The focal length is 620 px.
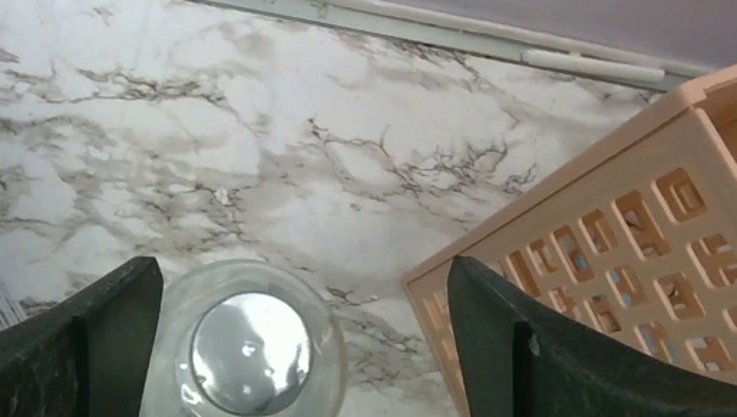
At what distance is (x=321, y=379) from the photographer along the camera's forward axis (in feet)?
0.863

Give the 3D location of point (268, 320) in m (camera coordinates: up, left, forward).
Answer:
(-0.029, 0.026, 0.161)

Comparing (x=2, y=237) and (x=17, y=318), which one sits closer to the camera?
(x=17, y=318)

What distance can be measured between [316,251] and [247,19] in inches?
7.21

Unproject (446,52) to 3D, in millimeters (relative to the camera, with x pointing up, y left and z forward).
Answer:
(122, -60, 486)

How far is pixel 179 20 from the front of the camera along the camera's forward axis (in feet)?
1.454

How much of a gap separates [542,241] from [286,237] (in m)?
0.198

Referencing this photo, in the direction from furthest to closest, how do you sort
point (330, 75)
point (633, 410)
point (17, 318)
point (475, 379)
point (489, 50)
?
point (489, 50)
point (330, 75)
point (17, 318)
point (475, 379)
point (633, 410)

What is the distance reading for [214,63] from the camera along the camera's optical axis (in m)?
0.439

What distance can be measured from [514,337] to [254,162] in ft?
1.125

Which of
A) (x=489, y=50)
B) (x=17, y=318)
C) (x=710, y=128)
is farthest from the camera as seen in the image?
(x=489, y=50)

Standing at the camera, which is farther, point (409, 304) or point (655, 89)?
point (655, 89)

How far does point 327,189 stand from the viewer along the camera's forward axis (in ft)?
1.411

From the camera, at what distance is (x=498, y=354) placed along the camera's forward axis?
0.111m

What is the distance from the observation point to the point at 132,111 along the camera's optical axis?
415mm

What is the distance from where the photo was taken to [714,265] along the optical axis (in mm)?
184

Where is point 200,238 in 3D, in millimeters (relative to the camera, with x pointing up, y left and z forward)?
(-20, 110, 401)

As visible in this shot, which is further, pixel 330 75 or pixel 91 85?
pixel 330 75

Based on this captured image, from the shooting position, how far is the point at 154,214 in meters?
0.398

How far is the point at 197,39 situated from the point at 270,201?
0.438 ft

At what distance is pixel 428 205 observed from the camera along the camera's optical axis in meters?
0.444

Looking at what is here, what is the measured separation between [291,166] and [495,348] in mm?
331

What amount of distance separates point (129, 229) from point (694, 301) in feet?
1.051
